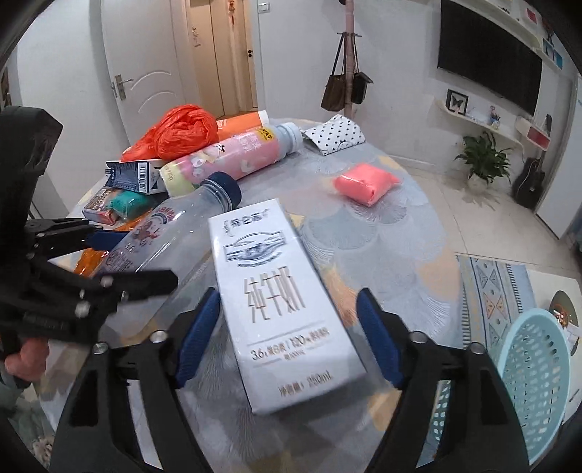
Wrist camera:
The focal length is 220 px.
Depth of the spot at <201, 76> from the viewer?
217.9 centimetres

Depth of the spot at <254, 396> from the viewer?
7.8 centimetres

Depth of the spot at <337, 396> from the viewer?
10.4 centimetres

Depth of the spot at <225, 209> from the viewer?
18.3 centimetres

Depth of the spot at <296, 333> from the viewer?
9.8 centimetres

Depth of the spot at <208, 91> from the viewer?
241.6 centimetres

